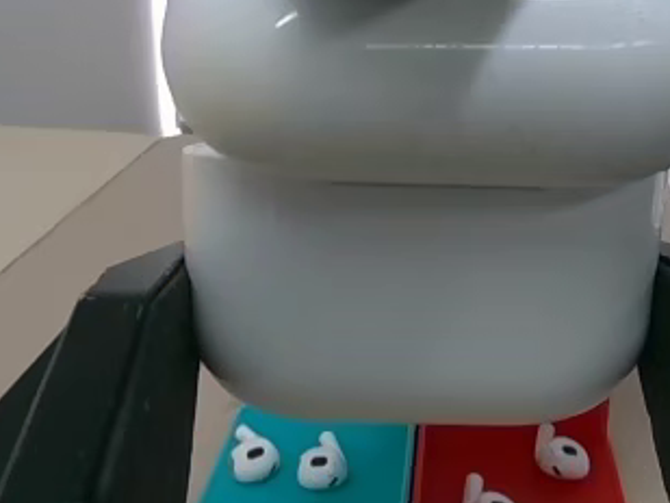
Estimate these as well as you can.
- line length the spot at pixel (621, 42) to the lid at pixel (443, 59): 1.5 centimeters
- distance camera to the lid at pixel (443, 59): 6.9 centimeters
- the spot at pixel (525, 168) distance from lens: 7.4 centimeters
- the white case at pixel (428, 267) observed depth: 8.5 centimeters
